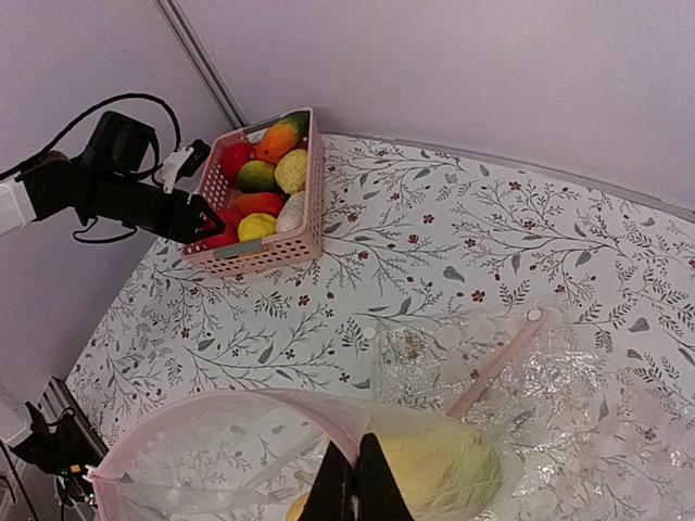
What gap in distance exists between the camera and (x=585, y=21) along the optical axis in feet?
1.023

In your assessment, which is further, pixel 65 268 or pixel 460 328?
pixel 65 268

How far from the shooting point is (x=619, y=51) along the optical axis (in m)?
0.315

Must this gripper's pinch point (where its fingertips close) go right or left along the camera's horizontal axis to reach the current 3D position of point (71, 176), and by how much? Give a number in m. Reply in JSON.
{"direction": "left", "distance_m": 0.301}

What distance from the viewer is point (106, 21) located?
1.617ft

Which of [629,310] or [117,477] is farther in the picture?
[629,310]

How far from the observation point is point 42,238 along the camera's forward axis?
0.525m

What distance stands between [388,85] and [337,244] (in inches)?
10.92

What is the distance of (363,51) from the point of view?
52.5cm

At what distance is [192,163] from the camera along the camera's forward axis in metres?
0.462

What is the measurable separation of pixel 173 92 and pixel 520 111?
0.678 metres

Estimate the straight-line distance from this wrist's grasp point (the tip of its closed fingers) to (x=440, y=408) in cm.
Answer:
32.7

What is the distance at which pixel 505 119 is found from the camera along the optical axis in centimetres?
50.2

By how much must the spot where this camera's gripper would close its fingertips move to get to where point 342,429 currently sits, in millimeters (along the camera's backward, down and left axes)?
(4, -8, 3)

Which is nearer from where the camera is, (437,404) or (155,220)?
(437,404)

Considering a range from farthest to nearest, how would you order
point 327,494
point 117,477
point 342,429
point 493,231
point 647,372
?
point 493,231 > point 647,372 > point 117,477 > point 342,429 > point 327,494

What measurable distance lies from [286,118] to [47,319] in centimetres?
61.2

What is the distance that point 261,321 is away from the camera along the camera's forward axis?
514 mm

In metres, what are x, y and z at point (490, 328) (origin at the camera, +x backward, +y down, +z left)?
(-0.411, 0.082, -0.167)

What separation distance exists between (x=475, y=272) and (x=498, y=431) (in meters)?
0.203

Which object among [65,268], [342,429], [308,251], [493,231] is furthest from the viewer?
[65,268]

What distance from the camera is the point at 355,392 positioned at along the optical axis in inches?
16.60

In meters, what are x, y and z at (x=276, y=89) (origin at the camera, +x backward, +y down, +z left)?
(-0.694, -0.346, 0.149)

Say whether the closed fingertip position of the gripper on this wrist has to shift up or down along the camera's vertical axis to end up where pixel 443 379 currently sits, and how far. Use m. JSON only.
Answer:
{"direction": "down", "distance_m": 0.086}

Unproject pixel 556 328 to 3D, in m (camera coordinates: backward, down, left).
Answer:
(-0.385, 0.082, -0.244)

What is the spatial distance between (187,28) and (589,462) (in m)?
0.977

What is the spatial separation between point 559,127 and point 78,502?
97.5cm
